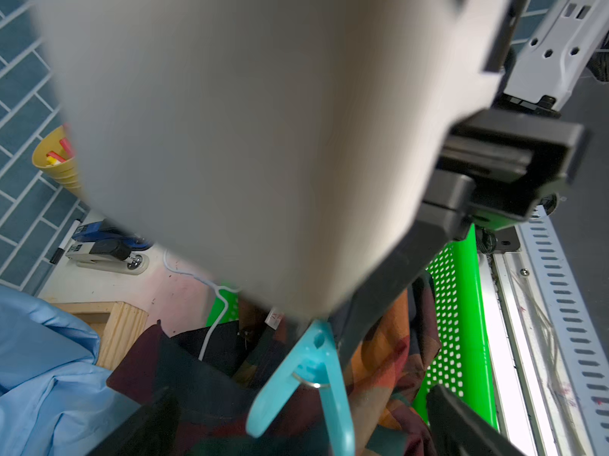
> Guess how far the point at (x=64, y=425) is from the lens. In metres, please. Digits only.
0.235
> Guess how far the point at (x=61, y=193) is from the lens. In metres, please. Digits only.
0.537
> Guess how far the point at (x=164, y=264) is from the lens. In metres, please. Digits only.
0.432
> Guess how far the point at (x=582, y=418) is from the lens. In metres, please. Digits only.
0.256
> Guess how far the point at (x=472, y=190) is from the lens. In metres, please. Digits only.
0.075
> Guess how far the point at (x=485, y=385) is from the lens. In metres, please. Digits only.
0.201
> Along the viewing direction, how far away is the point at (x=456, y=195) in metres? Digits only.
0.073
